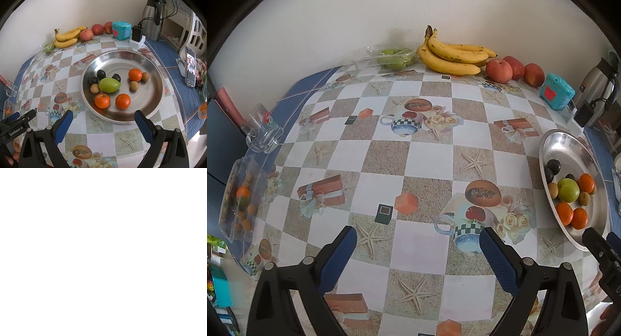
Input: Depth to point <492, 131>, please.
A) 5.7cm B) 24.9cm C) 11.9cm
Output: B
Input: Could you estimate how far point <451, 90> is from the camera?
A) 85.5cm B) 29.9cm C) 144.6cm D) 50.5cm
Output: B
Input: How far away from the viewer does point <418, 205> sit?
A) 45.3cm B) 13.6cm C) 20.3cm D) 30.3cm
Output: C
Input: distance from camera to point <373, 263>?
A) 32.8cm B) 17.4cm
Output: B
Input: Quick one: point <335, 299> or point <445, 150>, which is farther out from the camera?
A) point <445, 150> B) point <335, 299>
Output: A
Input: What is the distance between the camera and point <442, 246>?
A) 17.8cm B) 8.3cm
Output: A
